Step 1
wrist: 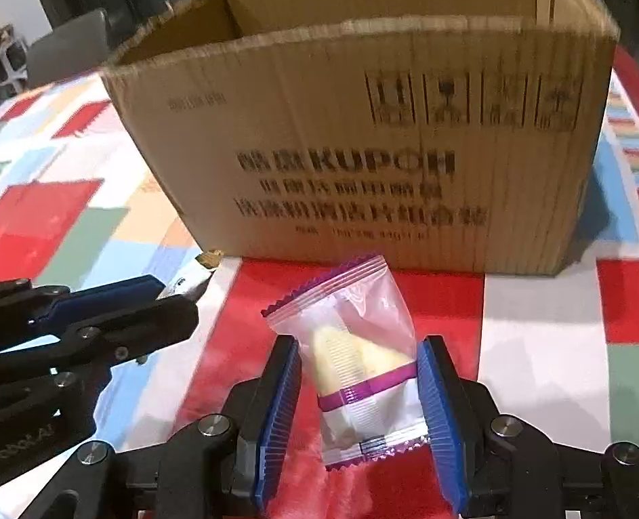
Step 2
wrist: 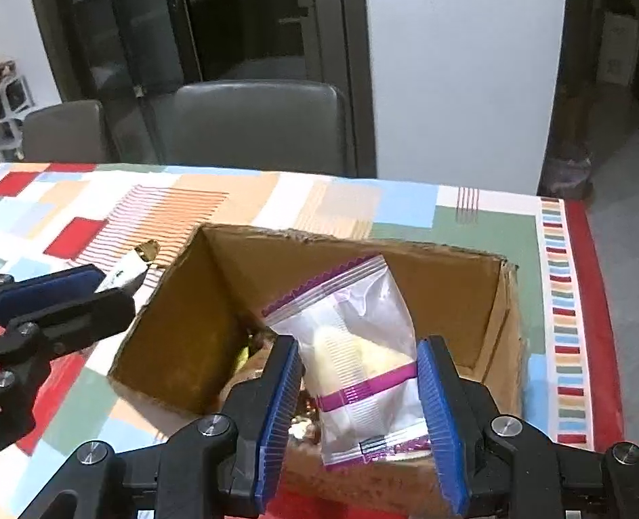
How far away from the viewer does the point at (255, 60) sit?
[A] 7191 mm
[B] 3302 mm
B

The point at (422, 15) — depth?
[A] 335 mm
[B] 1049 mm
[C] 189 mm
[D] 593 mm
B

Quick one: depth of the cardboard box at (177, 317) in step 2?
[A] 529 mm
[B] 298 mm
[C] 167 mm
B

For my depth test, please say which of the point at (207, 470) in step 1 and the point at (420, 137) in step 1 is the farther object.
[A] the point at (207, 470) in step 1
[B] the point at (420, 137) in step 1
B

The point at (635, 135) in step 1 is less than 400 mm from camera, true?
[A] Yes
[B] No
A

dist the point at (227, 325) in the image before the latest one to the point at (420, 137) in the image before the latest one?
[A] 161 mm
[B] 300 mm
A

